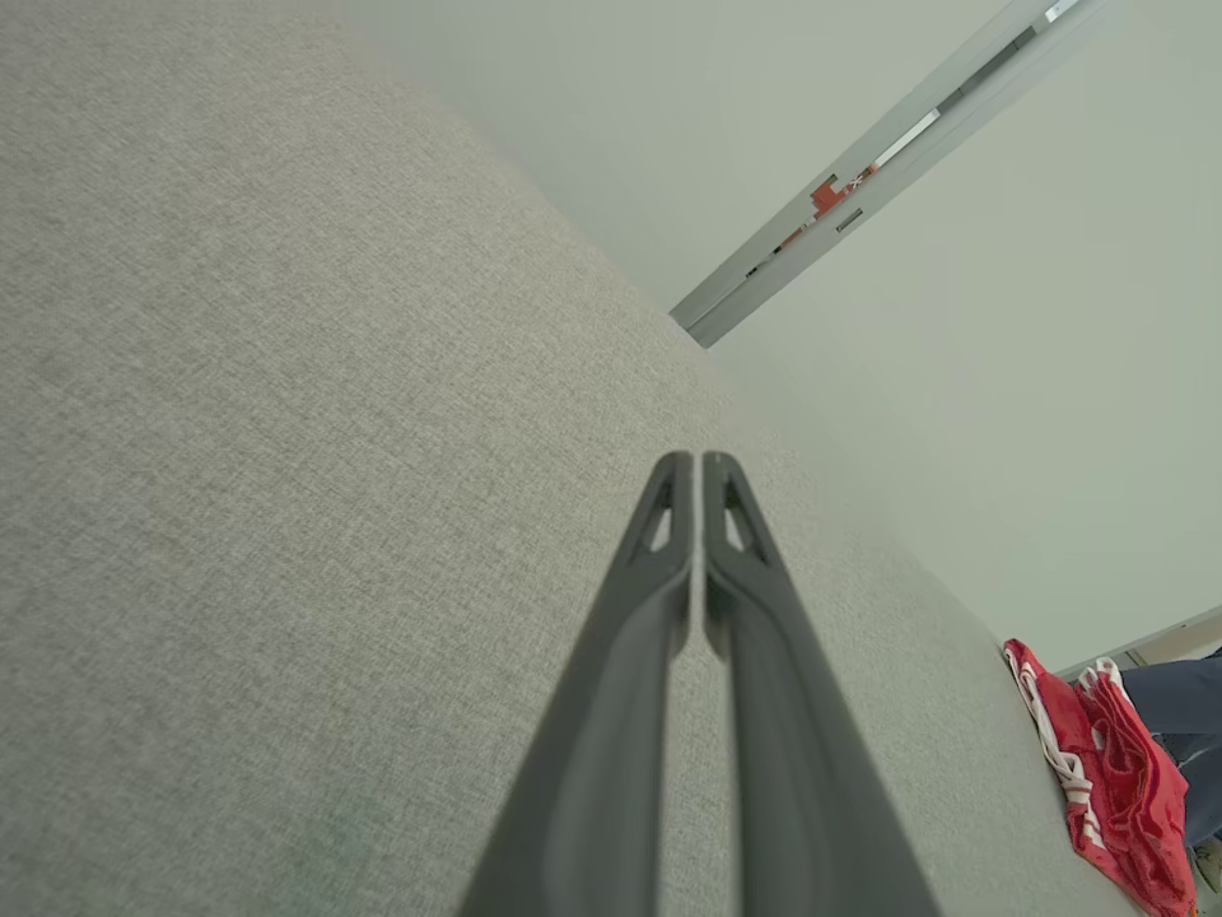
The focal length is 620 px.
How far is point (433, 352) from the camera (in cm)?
25.8
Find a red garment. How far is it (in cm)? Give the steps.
Position in the image: (1122, 781)
Edge pixels: (1064, 790), (1165, 754)
Size in the image = sqrt((1165 - 1064)**2 + (790 - 754)**2) = 107 px
Actual size ~ 8.4 cm
Distance = focal length * actual size / size in the image = 620 * 8.4 / 107 = 48.7 cm
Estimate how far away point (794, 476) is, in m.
0.459
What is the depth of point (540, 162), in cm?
72.3
